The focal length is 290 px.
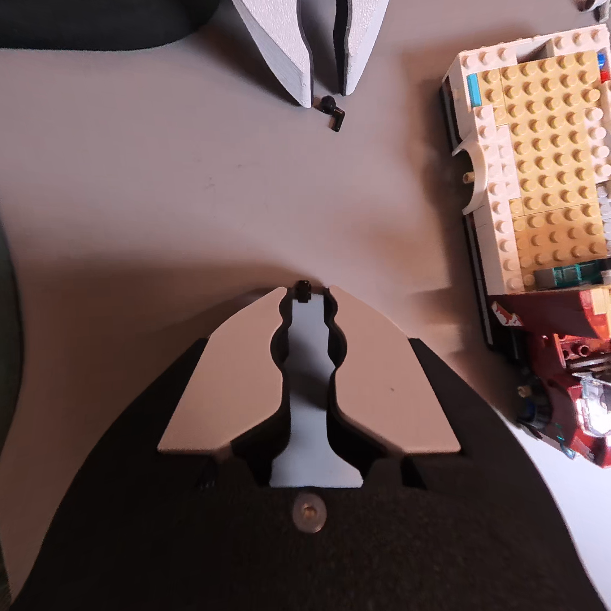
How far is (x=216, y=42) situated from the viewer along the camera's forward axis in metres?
0.148

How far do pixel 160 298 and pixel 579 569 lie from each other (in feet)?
0.537

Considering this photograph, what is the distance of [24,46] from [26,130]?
0.040m

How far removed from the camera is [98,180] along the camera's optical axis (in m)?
0.150

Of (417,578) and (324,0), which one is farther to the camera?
(324,0)

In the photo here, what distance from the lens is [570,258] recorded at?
12.6 centimetres

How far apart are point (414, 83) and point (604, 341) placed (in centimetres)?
14.6

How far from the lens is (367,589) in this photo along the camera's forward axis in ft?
0.134

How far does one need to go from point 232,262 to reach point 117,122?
0.298ft

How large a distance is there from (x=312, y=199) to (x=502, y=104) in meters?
0.091

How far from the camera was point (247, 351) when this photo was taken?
0.294 feet

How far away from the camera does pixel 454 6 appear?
145 mm

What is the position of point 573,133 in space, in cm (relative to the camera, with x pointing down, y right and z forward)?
(-7.5, 11.6, 12.5)

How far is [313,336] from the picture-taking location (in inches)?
5.82

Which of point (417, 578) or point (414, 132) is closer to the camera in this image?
point (417, 578)

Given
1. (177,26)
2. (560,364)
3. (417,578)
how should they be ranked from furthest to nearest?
(177,26) > (560,364) > (417,578)

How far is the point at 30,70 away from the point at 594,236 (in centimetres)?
27.9

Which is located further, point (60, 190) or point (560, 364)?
point (60, 190)

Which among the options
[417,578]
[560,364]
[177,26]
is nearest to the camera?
[417,578]

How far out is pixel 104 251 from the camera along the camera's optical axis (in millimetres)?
150

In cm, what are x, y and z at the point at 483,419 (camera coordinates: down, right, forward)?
(2.7, 4.3, 6.9)

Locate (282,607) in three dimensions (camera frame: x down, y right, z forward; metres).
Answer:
(0.041, -0.003, 0.039)

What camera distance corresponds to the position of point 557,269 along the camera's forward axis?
115 mm
